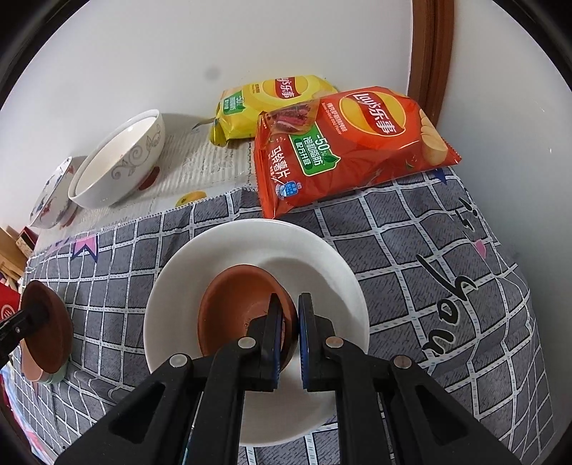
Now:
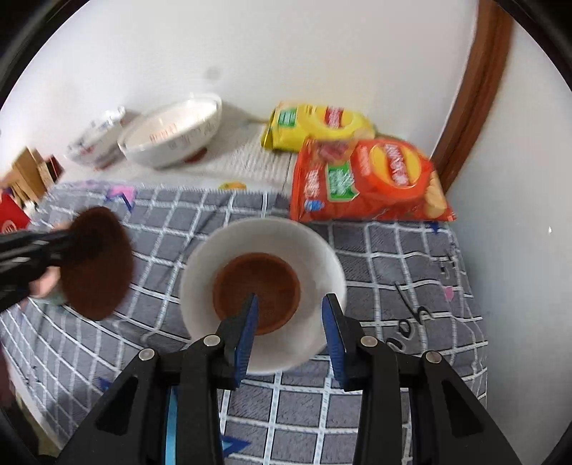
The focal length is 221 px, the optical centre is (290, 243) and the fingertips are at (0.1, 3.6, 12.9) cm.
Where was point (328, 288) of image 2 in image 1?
[334, 288]
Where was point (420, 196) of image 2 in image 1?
[417, 141]
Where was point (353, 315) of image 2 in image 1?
[378, 314]
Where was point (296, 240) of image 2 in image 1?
[277, 238]
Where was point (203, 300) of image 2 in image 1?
[188, 342]
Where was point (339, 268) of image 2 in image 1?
[342, 259]
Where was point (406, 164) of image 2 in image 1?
[386, 109]
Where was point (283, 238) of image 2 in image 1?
[261, 241]
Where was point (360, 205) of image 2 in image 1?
[346, 171]
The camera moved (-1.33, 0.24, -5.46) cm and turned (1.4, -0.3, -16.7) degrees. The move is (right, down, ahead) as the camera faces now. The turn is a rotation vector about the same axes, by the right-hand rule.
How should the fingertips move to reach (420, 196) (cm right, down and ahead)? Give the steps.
Match in image 1: (417, 141)
Lens distortion: too large to triangulate
Estimated depth ≈ 21.2 cm
Right of the camera ≈ 14.6 cm
Down from the camera ≈ -5.3 cm
From the fingertips = (right, down, depth) − fingertips = (14.6, -5.3, 21.2) − (0.1, 3.6, 12.9) = (14.5, -8.9, 8.3) cm
Between the fingers? no
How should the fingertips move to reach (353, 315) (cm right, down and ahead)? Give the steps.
Match in image 1: (378, 314)
Lens distortion: too large to triangulate
Estimated depth ≈ 19.2 cm
Right of the camera ≈ 5.8 cm
Down from the camera ≈ 6.6 cm
From the fingertips = (right, down, depth) − fingertips = (5.8, 6.6, 19.2) − (0.1, 3.6, 12.9) = (5.7, 3.0, 6.3) cm
Between the fingers? no
